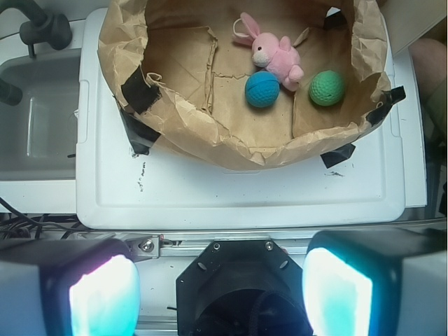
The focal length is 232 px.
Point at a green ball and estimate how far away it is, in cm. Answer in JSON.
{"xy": [326, 88], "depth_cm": 25.3}
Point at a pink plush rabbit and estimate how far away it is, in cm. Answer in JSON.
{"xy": [274, 54], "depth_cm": 26.1}
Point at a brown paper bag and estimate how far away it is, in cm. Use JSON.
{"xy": [211, 133], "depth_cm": 16.2}
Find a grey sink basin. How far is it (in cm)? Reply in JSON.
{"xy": [35, 118], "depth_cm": 34.2}
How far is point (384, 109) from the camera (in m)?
0.157
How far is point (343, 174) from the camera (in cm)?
27.6
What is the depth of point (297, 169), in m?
0.279
